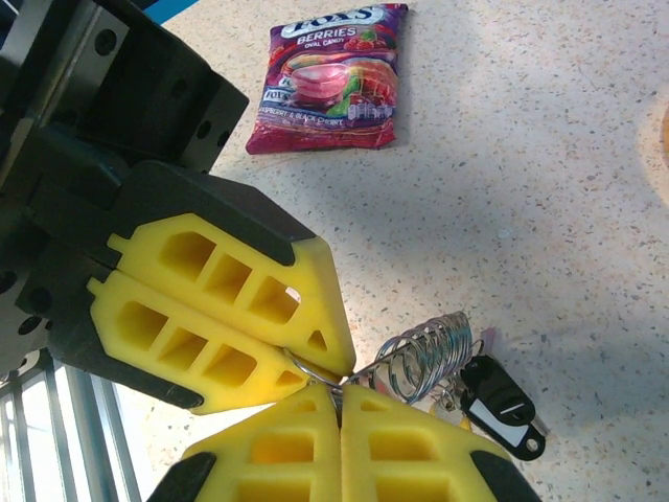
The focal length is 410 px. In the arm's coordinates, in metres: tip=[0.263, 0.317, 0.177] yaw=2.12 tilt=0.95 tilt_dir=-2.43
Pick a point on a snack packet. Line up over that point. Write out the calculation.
Snack packet: pixel (330, 83)
Where the gripper would land: (404, 441)
Gap right in the picture ≈ -0.037 m
Gap up in the picture ≈ 0.269 m
Picture right, in the arm's axes = (cos(yaw), sin(yaw)) = (cos(2.12), sin(2.12)) = (-0.522, 0.853)
Picture up, in the arm's axes = (-sin(yaw), cos(yaw)) = (-0.853, -0.522)
Move = gap right × picture right + gap up × picture up = -0.037 × (-0.522, 0.853) + 0.269 × (-0.853, -0.522) = (-0.210, -0.172) m
New position = tip + move = (0.263, 0.317) + (-0.210, -0.172) = (0.053, 0.145) m
Length of the move = √((-0.210)² + (-0.172)²) = 0.271 m
Lined up before the move (within 0.02 m)? 0.271 ≥ 0.02, so no
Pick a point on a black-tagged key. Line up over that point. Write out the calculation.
Black-tagged key: pixel (484, 375)
Where the gripper would land: (404, 441)
Gap right in the picture ≈ 0.048 m
Gap up in the picture ≈ 0.033 m
Picture right, in the arm's axes = (cos(yaw), sin(yaw)) = (cos(2.12), sin(2.12)) = (-0.522, 0.853)
Picture up, in the arm's axes = (-sin(yaw), cos(yaw)) = (-0.853, -0.522)
Move = gap right × picture right + gap up × picture up = 0.048 × (-0.522, 0.853) + 0.033 × (-0.853, -0.522) = (-0.053, 0.024) m
New position = tip + move = (0.263, 0.317) + (-0.053, 0.024) = (0.210, 0.341) m
Length of the move = √((-0.053)² + 0.024²) = 0.058 m
Lined up before the move (within 0.02 m)? 0.058 ≥ 0.02, so no
